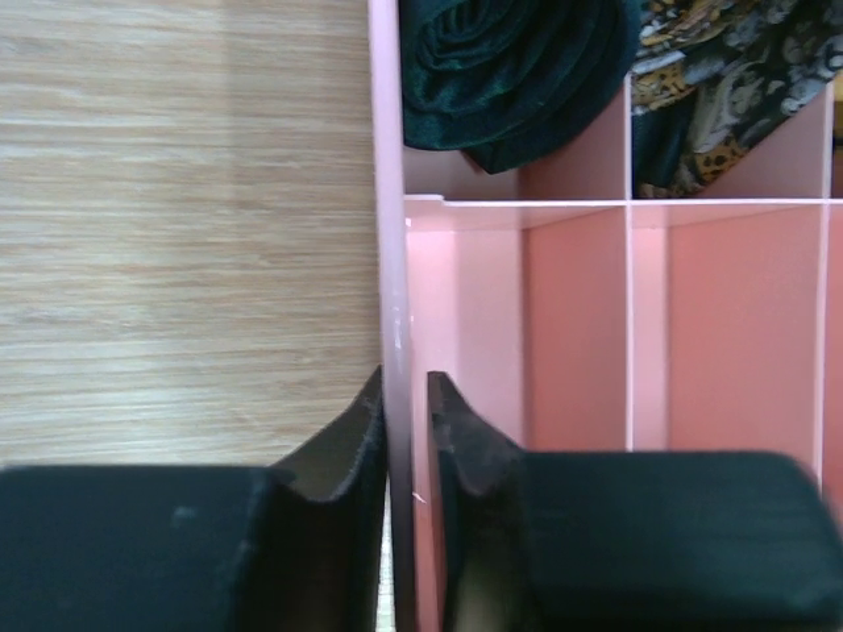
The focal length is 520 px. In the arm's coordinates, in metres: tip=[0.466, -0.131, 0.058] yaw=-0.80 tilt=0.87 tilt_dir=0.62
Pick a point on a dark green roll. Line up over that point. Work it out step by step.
Dark green roll: at (505, 78)
Going straight down, the gripper lands at: (393, 367)
Offset right in the picture ≈ 0.027 m
Offset up in the picture ≈ 0.087 m
Picture right, in the arm's axes = (cos(yaw), sin(yaw)) = (cos(-0.80), sin(-0.80)) = (0.697, -0.717)
Picture up, in the arm's axes = (-sin(yaw), cos(yaw)) = (0.717, 0.697)
Move = offset right × picture right + offset up × picture up = 0.027 × (0.697, -0.717) + 0.087 × (0.717, 0.697) = (0.081, 0.041) m
New position = tip + move = (0.466, -0.131) + (0.081, 0.041) = (0.547, -0.090) m
Length of the move = √(0.081² + 0.041²) = 0.091 m
Lined up before the move (within 0.02 m)? 0.091 ≥ 0.02, so no
